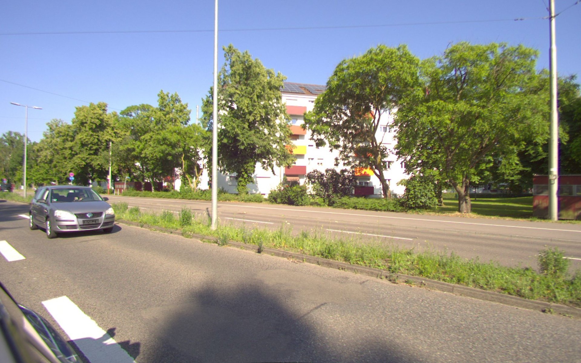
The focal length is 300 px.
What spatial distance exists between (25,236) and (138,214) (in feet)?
12.3

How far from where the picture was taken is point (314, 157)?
42.5 meters

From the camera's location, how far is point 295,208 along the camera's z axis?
18803mm

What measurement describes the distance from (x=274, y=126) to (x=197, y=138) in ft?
29.7

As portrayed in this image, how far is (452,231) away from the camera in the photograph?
10505 mm

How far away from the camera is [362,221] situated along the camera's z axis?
13335 millimetres

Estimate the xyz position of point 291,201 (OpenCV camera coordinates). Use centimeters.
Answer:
(43, 163, 2367)

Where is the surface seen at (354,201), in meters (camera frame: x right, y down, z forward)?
(4.48, 1.29, 19.70)

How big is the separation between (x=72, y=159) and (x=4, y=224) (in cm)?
5453

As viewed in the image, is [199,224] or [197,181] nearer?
[199,224]

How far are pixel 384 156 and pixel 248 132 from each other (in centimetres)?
1064

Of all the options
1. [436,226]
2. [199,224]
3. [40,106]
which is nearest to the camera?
[199,224]

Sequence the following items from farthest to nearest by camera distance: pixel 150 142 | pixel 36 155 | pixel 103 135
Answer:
1. pixel 36 155
2. pixel 103 135
3. pixel 150 142

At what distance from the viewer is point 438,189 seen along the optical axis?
1661 centimetres

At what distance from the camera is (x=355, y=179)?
22.8m

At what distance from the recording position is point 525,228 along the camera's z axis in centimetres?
1051

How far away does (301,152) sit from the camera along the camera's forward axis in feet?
138

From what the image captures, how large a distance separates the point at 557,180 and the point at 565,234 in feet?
19.2

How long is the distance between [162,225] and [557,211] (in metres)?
16.6

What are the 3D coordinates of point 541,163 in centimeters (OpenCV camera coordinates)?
(2111, -135, 2496)

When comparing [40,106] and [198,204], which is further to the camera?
[40,106]

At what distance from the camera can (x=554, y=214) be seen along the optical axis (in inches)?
538

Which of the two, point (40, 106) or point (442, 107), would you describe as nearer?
point (442, 107)
